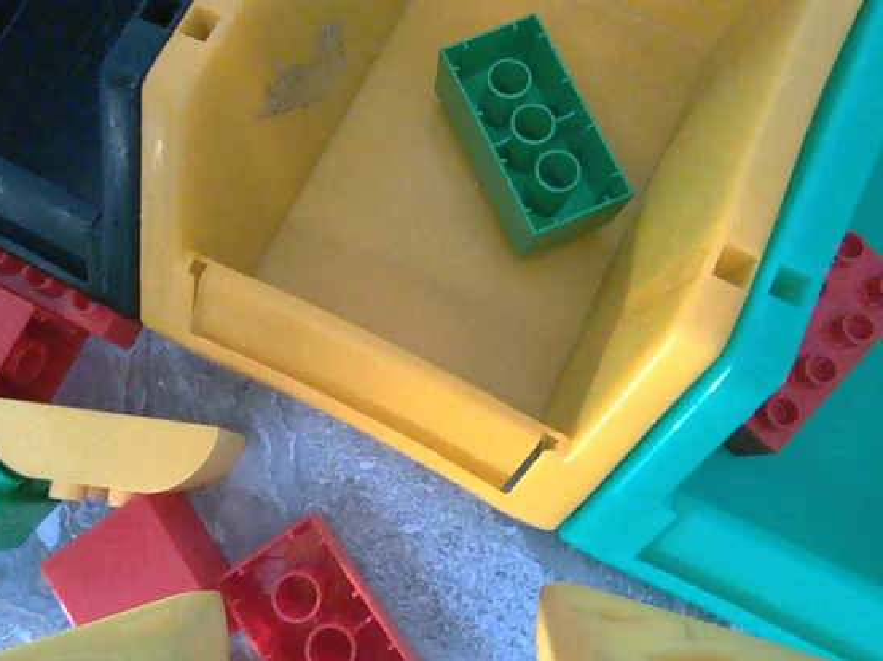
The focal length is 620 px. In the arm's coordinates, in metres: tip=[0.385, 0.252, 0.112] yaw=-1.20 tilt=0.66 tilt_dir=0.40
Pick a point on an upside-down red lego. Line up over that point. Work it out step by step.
Upside-down red lego: at (333, 653)
Going straight down, the gripper lands at: (389, 570)
Error right in the image ≈ -0.014 m
Error up in the image ≈ -0.019 m
Image right, in the arm's axes = (cos(yaw), sin(yaw)) = (cos(-1.20), sin(-1.20)) = (0.362, -0.932)
Image up, in the arm's axes = (-sin(yaw), cos(yaw)) = (0.932, 0.362)
Move = error right · image right + error up · image up = -0.014 · (0.362, -0.932) + (-0.019) · (0.932, 0.362) = (-0.023, 0.006) m
Target = tip + move = (0.385, 0.252) + (-0.023, 0.006) = (0.362, 0.258) m
Distance to move = √((-0.023)² + 0.006²) = 0.024 m
Lined up already (within 0.02 m)? 0.024 ≥ 0.02, so no
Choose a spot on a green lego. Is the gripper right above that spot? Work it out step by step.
Green lego: at (533, 128)
Going straight down, the gripper lands at: (389, 570)
Error right in the image ≈ 0.046 m
Error up in the image ≈ 0.128 m
Image right, in the arm's axes = (cos(yaw), sin(yaw)) = (cos(-1.20), sin(-1.20)) = (0.362, -0.932)
Image up, in the arm's axes = (-sin(yaw), cos(yaw)) = (0.932, 0.362)
Move = error right · image right + error up · image up = 0.046 · (0.362, -0.932) + 0.128 · (0.932, 0.362) = (0.136, 0.003) m
Target = tip + move = (0.385, 0.252) + (0.136, 0.003) = (0.521, 0.255) m
Distance to move = √(0.136² + 0.003²) = 0.136 m
Lined up (within 0.02 m)? 0.136 ≥ 0.02, so no
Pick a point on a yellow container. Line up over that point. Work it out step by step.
Yellow container: at (341, 351)
Going straight down, the gripper lands at: (389, 570)
Error right in the image ≈ -0.009 m
Error up in the image ≈ 0.054 m
Image right, in the arm's axes = (cos(yaw), sin(yaw)) = (cos(-1.20), sin(-1.20)) = (0.362, -0.932)
Image up, in the arm's axes = (-sin(yaw), cos(yaw)) = (0.932, 0.362)
Move = error right · image right + error up · image up = -0.009 · (0.362, -0.932) + 0.054 · (0.932, 0.362) = (0.047, 0.028) m
Target = tip + move = (0.385, 0.252) + (0.047, 0.028) = (0.432, 0.280) m
Distance to move = √(0.047² + 0.028²) = 0.055 m
Lined up already (within 0.02 m)? 0.055 ≥ 0.02, so no
